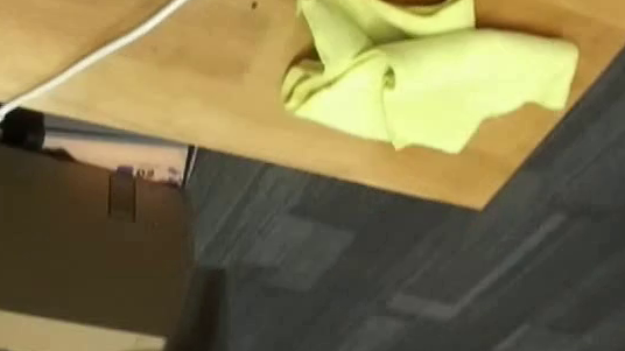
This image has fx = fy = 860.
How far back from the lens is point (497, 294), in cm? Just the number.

245.8

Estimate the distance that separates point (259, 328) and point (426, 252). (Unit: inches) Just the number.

21.8

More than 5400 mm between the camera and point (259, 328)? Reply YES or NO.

NO

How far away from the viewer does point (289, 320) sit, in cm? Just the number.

246.4

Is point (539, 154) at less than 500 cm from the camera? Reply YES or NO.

YES

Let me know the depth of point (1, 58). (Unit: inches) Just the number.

24.4

